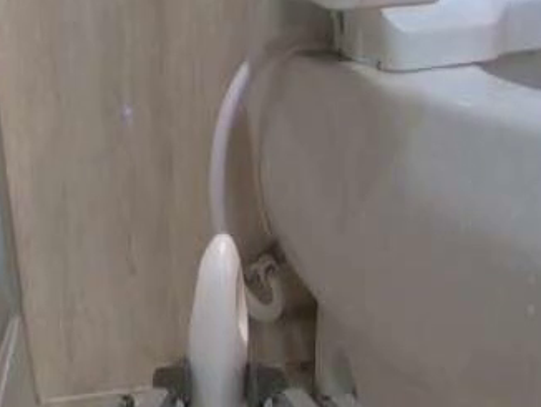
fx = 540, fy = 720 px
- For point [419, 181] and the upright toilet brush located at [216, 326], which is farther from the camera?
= point [419, 181]
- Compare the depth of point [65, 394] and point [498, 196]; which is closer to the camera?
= point [498, 196]
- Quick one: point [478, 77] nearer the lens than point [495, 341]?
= nope
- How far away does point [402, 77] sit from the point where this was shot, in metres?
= 0.426
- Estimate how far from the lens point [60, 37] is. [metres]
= 0.713
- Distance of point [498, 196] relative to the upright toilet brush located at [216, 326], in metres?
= 0.209
